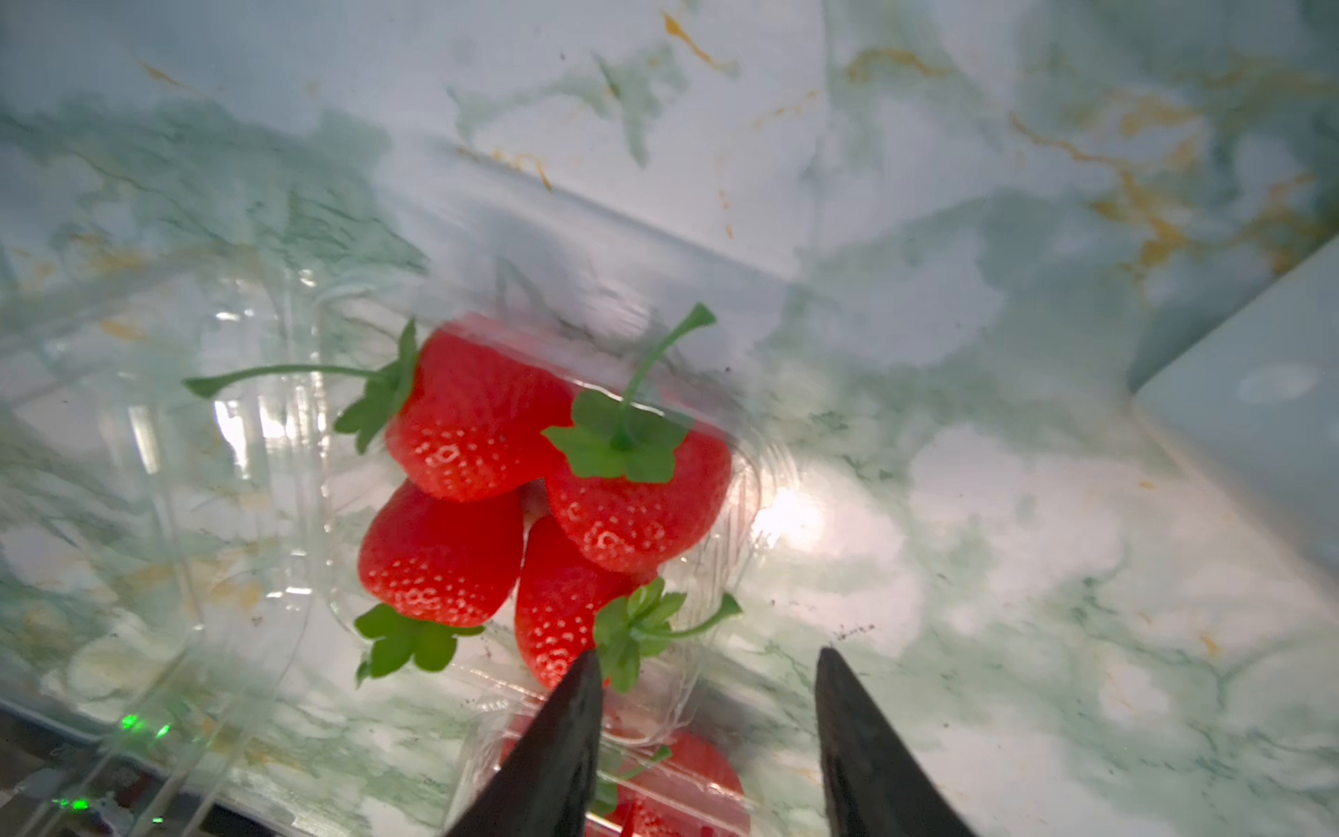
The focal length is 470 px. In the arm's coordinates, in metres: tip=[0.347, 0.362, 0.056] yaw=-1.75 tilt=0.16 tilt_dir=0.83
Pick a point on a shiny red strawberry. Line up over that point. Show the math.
Shiny red strawberry: at (439, 559)
Going straight down, the gripper lands at: (717, 544)
Gap right in the image ≈ -0.065 m
Gap up in the image ≈ 0.011 m (measured in the arm's xy plane; from this camera angle, the point appears below the landing spot)
Image right, in the arm's axes = (cos(yaw), sin(yaw)) = (cos(-1.75), sin(-1.75)) = (-0.178, -0.984)
Image up, in the arm's axes = (-sin(yaw), cos(yaw)) = (0.984, -0.178)
Move = gap right * image right + gap up * image up = -0.065 * (-0.178, -0.984) + 0.011 * (0.984, -0.178) = (0.022, 0.062) m
Target = tip + move = (0.347, 0.362) + (0.022, 0.062) = (0.369, 0.424) m
Distance to move = sqrt(0.022^2 + 0.062^2) = 0.066 m
Already lined up (within 0.02 m)? 0.066 >= 0.02, so no
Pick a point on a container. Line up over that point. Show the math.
Container: at (699, 806)
Going straight down, the gripper lands at: (717, 544)
Gap right in the image ≈ -0.003 m
Gap up in the image ≈ -0.075 m
Image right, in the arm's axes = (cos(yaw), sin(yaw)) = (cos(-1.75), sin(-1.75)) = (-0.178, -0.984)
Image up, in the arm's axes = (-sin(yaw), cos(yaw)) = (0.984, -0.178)
Move = gap right * image right + gap up * image up = -0.003 * (-0.178, -0.984) + (-0.075) * (0.984, -0.178) = (-0.073, 0.016) m
Target = tip + move = (0.347, 0.362) + (-0.073, 0.016) = (0.274, 0.378) m
Distance to move = sqrt((-0.073)^2 + 0.016^2) = 0.075 m
Already lined up (within 0.02 m)? 0.075 >= 0.02, so no
